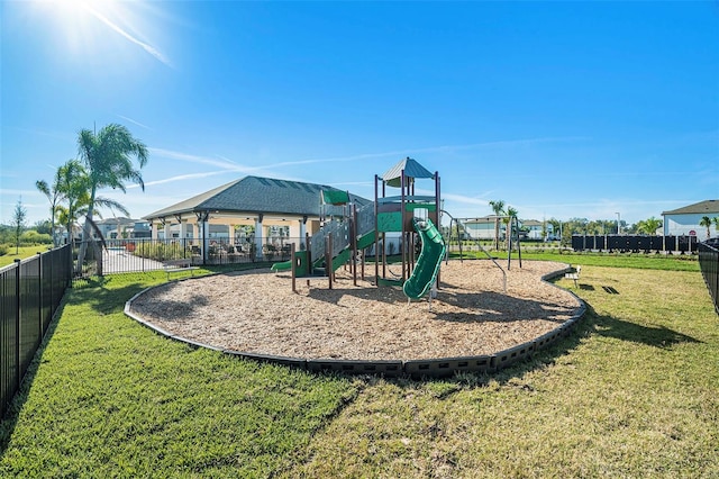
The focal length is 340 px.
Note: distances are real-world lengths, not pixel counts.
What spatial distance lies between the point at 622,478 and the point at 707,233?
59.5m

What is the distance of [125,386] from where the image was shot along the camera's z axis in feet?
13.0

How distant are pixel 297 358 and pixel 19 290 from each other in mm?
3887

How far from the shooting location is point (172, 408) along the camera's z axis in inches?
136

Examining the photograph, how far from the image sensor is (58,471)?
2.62 m

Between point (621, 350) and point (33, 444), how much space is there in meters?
7.35

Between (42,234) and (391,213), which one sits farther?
(42,234)

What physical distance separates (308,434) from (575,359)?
411 centimetres

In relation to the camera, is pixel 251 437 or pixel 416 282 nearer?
pixel 251 437

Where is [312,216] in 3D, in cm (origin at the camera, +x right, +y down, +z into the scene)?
(-347, -172, 2517)

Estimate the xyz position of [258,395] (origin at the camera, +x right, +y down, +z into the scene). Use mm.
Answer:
(-1107, 1713, 3721)

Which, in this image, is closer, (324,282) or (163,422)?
(163,422)

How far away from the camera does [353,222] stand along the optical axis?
1181 cm

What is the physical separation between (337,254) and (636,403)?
9320mm

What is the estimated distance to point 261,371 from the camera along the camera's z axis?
4.31 metres

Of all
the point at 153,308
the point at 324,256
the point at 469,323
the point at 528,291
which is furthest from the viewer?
the point at 324,256

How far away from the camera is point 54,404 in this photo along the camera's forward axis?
360 cm

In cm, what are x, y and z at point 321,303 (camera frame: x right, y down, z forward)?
(-98, 166, 883)

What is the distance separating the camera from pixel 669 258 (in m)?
22.6

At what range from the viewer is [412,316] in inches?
289

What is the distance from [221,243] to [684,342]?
2145 centimetres

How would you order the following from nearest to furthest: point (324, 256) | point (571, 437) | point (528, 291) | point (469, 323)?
point (571, 437) < point (469, 323) < point (528, 291) < point (324, 256)

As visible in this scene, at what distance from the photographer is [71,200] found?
61.8 ft
